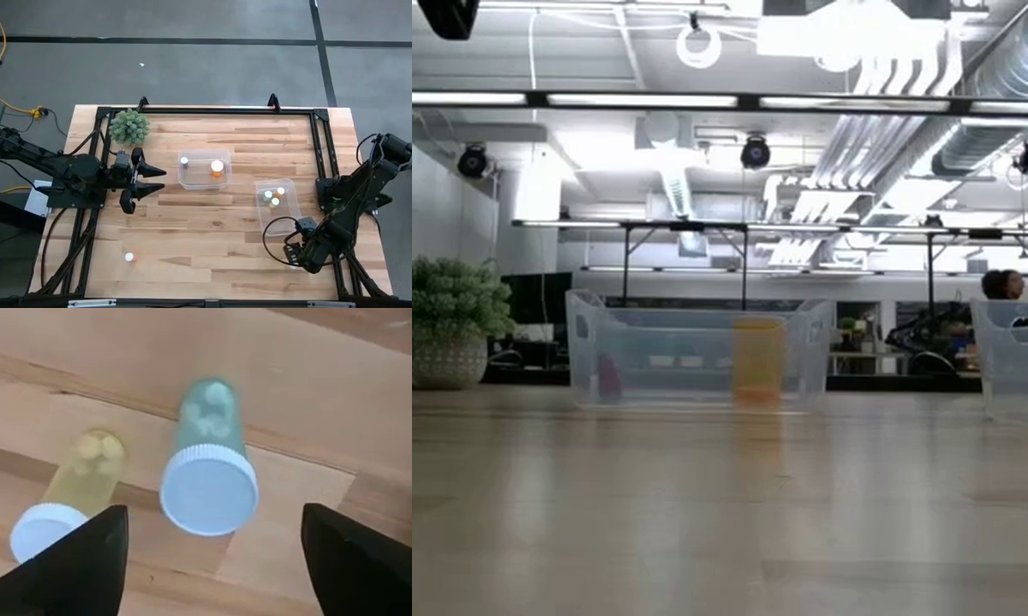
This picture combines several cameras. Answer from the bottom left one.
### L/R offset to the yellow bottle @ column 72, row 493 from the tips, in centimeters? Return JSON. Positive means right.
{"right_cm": -4.7}

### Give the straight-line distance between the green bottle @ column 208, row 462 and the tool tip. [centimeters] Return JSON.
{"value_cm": 1.6}

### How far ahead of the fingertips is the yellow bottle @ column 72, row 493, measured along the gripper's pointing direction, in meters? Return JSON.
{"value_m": 0.028}

